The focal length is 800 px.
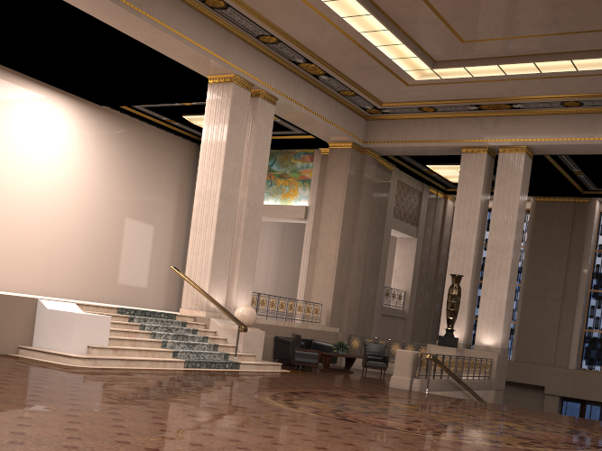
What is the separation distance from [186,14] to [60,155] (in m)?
6.60

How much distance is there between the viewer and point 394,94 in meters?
21.4

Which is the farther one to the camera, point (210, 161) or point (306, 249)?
point (306, 249)

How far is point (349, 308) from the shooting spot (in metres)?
23.0

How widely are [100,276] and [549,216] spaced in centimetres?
1491

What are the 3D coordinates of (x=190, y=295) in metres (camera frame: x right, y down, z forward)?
(-2.47, 1.57, 17.78)

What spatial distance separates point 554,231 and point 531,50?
1082cm

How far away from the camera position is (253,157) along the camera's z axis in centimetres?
1887

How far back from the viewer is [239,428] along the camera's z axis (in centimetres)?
747

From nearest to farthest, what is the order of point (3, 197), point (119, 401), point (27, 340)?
point (119, 401) < point (27, 340) < point (3, 197)

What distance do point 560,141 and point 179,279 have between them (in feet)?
39.7

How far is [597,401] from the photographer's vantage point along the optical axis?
25481mm

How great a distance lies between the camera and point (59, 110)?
69.4 feet

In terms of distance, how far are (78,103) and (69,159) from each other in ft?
4.97

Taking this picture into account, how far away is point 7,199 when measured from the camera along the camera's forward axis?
19.8 metres

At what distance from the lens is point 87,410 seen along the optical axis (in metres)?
7.42

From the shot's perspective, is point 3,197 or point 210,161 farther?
point 3,197

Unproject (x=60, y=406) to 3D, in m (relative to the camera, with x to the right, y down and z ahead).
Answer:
(-2.33, 1.74, 7.50)

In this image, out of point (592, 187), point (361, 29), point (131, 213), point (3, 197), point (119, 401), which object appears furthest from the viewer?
point (592, 187)

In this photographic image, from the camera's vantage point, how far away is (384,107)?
2245 cm

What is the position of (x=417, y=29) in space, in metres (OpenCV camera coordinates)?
(2.41, -4.02, 17.25)

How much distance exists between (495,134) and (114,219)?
35.3 feet
